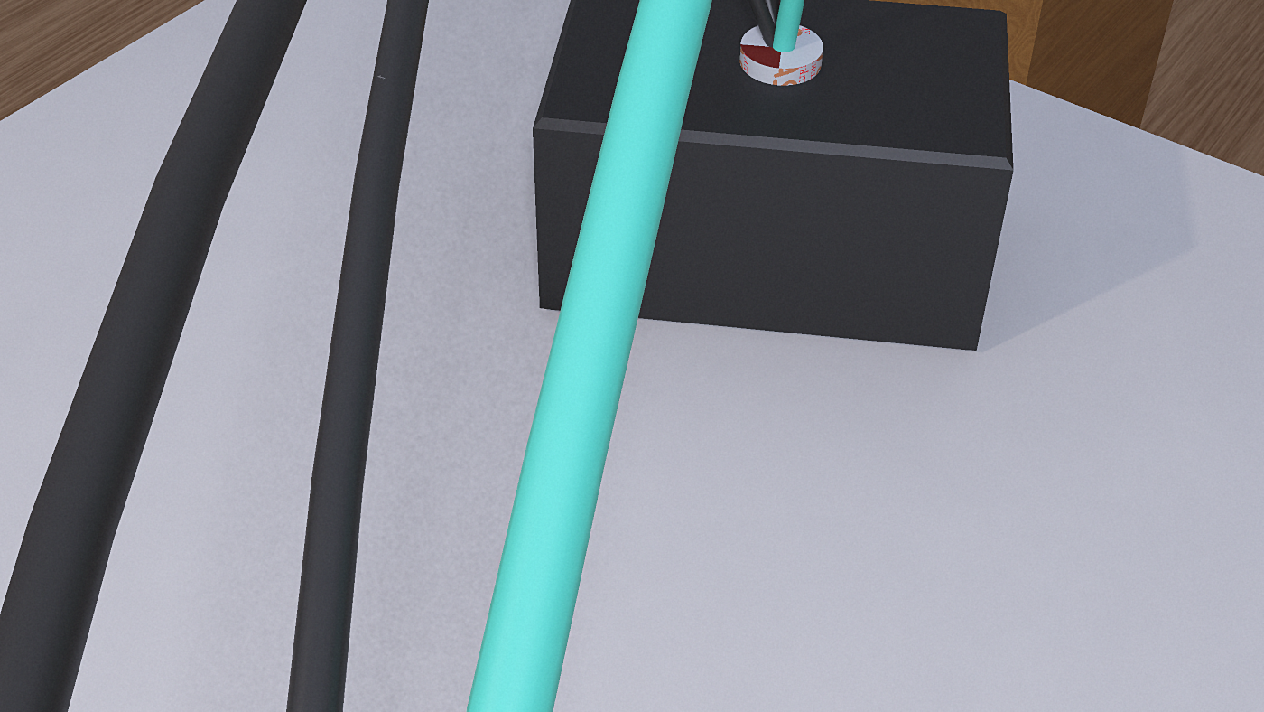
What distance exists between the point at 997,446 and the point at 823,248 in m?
0.065

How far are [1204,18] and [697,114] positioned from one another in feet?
4.983

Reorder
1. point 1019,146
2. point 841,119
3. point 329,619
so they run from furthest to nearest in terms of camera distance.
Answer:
point 1019,146 → point 841,119 → point 329,619

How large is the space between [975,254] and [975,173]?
25 millimetres

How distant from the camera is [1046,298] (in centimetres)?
46.2

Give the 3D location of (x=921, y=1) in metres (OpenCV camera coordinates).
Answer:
(0.159, -0.194, 0.933)

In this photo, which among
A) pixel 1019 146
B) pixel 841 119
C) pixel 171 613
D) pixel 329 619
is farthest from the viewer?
pixel 1019 146

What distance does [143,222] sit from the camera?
0.143m

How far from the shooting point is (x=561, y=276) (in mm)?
445

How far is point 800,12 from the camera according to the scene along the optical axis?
0.418m

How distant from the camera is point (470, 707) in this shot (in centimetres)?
11.5

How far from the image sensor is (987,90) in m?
0.423

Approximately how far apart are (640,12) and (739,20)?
12.37 inches

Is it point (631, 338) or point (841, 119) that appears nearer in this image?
point (631, 338)

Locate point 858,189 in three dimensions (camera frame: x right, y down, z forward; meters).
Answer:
(0.055, -0.040, 0.413)

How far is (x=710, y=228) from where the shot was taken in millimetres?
428

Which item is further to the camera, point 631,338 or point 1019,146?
point 1019,146

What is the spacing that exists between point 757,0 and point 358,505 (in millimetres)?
316

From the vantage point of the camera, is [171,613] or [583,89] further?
[583,89]

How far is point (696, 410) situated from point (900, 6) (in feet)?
0.398

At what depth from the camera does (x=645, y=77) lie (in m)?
0.133

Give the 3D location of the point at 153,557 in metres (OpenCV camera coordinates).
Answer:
(-0.111, 0.047, 0.394)

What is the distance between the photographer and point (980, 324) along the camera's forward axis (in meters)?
0.438
